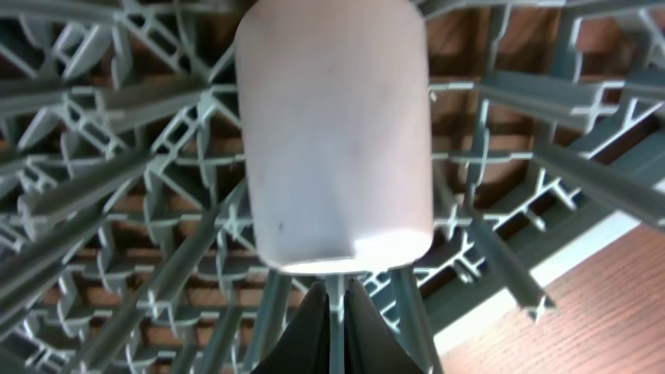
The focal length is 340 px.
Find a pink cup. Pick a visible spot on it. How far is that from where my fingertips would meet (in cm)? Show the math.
Where the fingertips would meet: pixel (328, 309), depth ~ 9.5 cm
Pink cup: pixel (333, 135), depth ~ 9.3 cm
Ahead = object depth - fingertip depth = 9.3 - 9.5 = -0.2 cm
Right of the fingertips ~ 0.1 cm
Down from the fingertips ~ -4.9 cm
Straight-line distance = sqrt(ahead**2 + right**2 + down**2) = sqrt((-0.2)**2 + 0.1**2 + (-4.9)**2) = 4.9 cm
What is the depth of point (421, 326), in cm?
16.4
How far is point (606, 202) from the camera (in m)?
0.142
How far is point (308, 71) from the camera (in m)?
0.095
